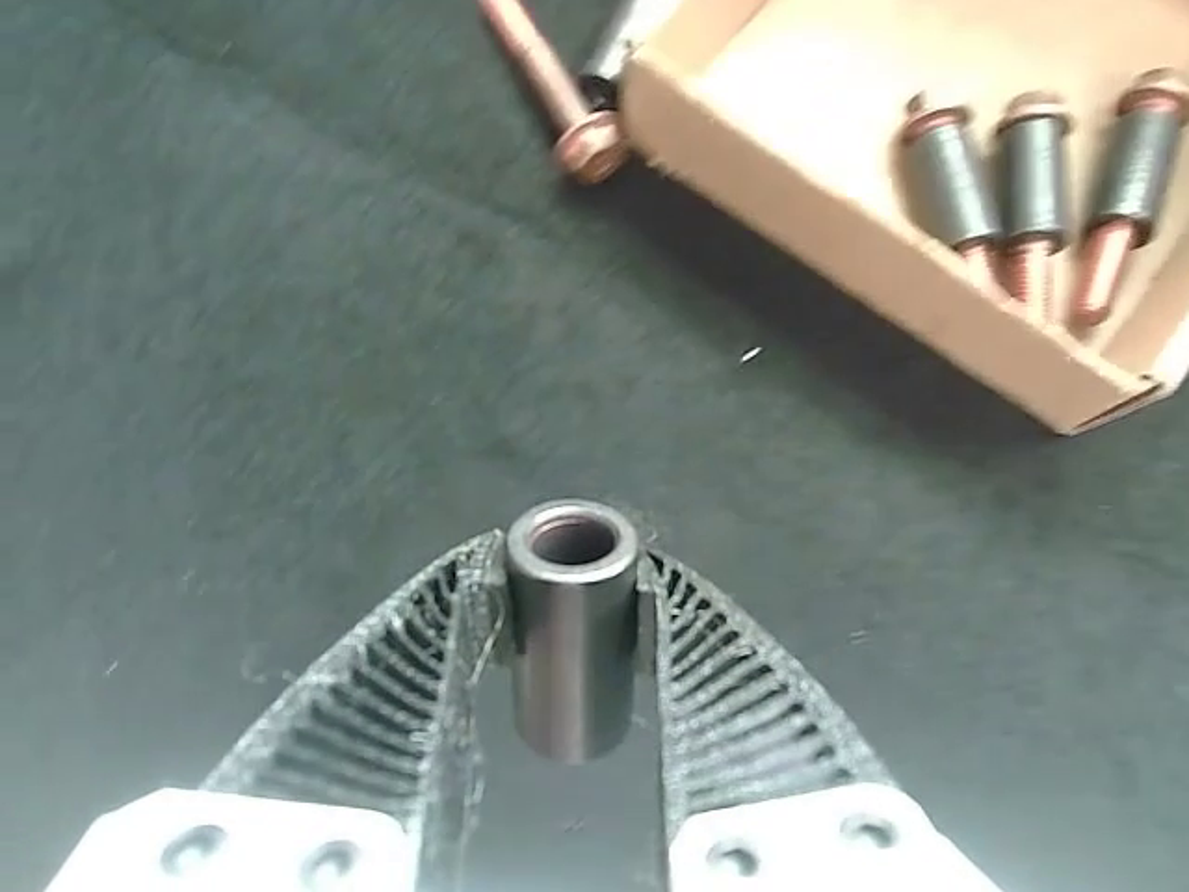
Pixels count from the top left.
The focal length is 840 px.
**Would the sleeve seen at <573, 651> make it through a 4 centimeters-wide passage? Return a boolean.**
True

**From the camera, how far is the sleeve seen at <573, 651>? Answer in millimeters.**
121 millimeters.

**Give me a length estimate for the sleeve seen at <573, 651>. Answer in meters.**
0.042 meters.

